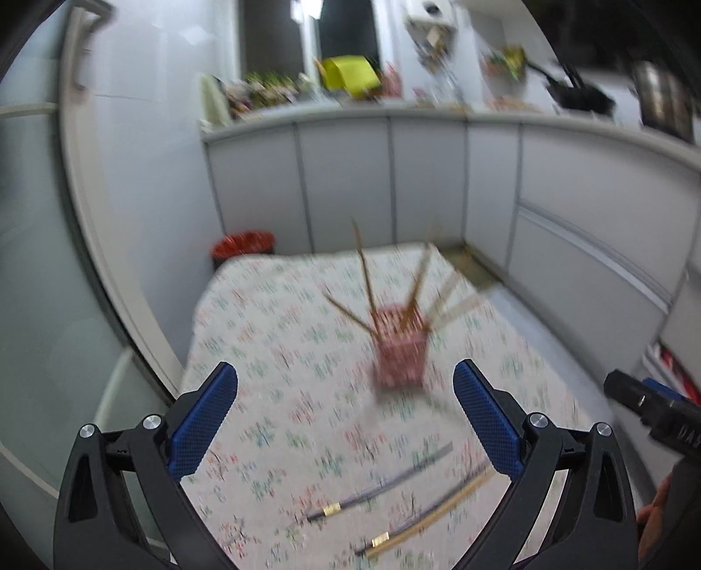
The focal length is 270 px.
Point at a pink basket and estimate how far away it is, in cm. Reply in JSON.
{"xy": [400, 353], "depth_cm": 33.9}
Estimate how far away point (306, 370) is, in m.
0.424
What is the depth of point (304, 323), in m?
0.522
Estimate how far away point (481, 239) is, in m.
1.187
